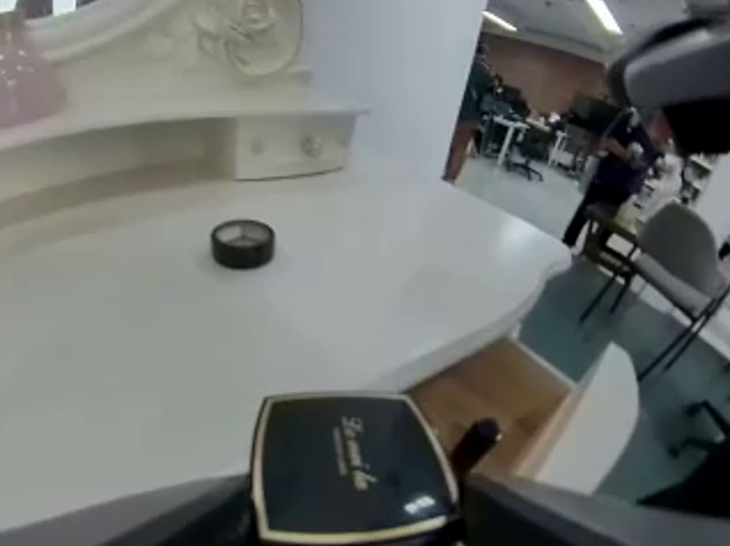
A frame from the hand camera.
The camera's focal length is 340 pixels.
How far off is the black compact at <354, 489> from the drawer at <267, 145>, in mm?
It's about 380 mm.
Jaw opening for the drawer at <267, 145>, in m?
My estimate is 0.069 m.
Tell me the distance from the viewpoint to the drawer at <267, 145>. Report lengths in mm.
It's 371 mm away.
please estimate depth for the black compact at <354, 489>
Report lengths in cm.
About 9.5 cm from the camera.
